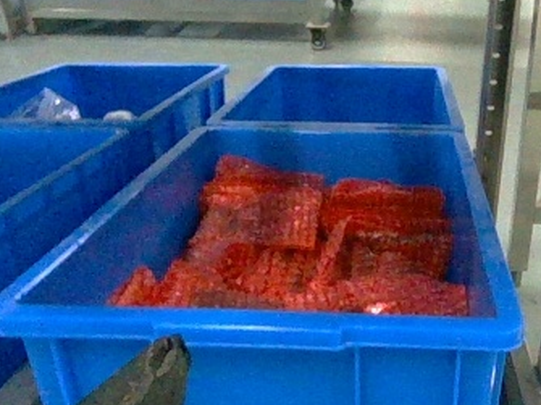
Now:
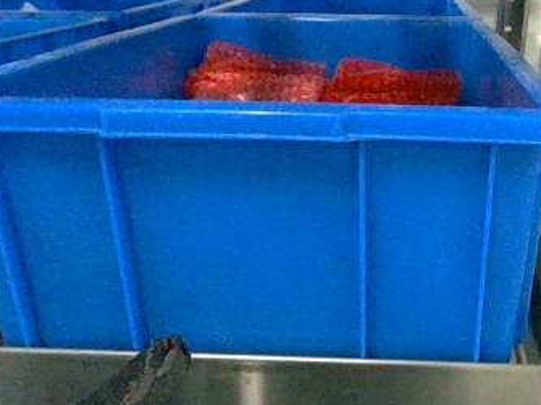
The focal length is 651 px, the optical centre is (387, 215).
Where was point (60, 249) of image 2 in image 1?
out of view
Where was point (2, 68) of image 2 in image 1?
[59, 250]
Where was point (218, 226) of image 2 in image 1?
[243, 400]
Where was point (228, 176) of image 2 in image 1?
[251, 367]
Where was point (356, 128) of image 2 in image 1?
[351, 338]
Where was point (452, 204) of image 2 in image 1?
[427, 385]
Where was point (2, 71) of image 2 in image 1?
[60, 256]
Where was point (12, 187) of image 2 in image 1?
[78, 371]
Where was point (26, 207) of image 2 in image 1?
[89, 384]
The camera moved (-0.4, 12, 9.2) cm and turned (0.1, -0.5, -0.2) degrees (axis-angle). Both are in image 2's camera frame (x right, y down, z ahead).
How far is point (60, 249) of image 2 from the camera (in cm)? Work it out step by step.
Same point in image 1: out of view, so can't triangulate
Depth by eye ≈ 36.0 cm
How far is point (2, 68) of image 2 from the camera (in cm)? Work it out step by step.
Same point in image 1: (59, 250)
Lens distortion: small
Without the rotation = (59, 250) rotated by (-0.1, 0.5, 0.2) degrees = (66, 250)
Parallax in y = 250 - 68 = 182 px
Pixels from centre = 250 - 215 = 35 px
Depth = (focal length · move down - pixels from centre · move ahead) / parallax = (651 · 12 - 35 · 9.2) / 182 = (7812 - 322) / 182 = 7490 / 182 = 41.2 cm
